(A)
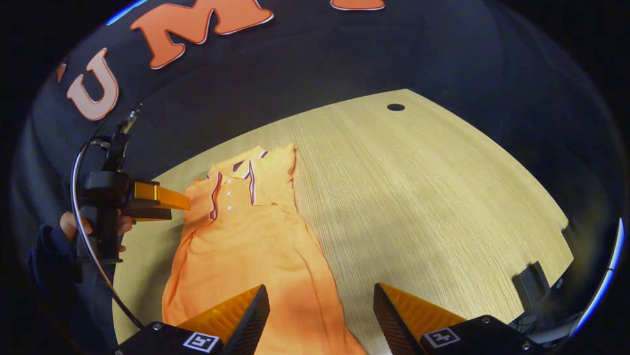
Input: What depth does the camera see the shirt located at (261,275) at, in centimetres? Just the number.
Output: 26.2
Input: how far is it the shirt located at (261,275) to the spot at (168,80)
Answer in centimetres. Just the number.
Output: 62.1
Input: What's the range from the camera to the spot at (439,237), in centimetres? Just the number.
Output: 24.1
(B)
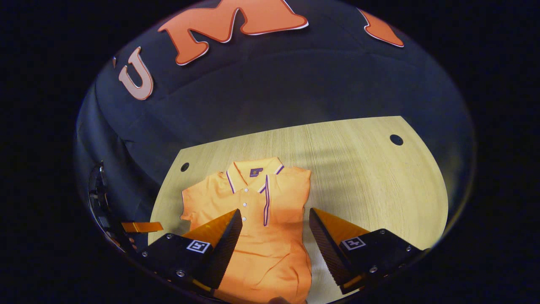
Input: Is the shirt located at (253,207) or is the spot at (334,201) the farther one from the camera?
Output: shirt located at (253,207)
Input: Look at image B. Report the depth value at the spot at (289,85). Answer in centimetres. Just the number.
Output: 33.3
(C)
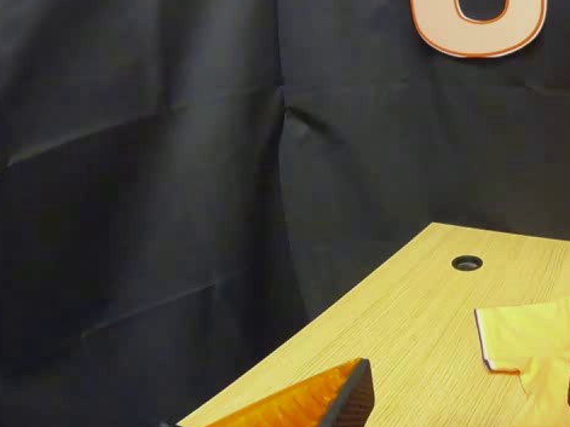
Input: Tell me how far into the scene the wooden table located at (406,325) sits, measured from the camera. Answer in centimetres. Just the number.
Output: 50.1
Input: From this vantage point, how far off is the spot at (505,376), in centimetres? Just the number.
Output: 35.5
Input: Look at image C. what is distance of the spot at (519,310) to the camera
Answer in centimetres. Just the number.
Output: 46.0
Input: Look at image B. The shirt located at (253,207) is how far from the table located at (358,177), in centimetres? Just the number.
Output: 27.1
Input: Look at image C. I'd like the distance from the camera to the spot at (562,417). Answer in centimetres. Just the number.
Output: 26.3
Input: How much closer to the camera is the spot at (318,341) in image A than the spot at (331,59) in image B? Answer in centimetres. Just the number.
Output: 6.1
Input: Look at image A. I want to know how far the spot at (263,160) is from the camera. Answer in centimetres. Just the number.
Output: 49.5
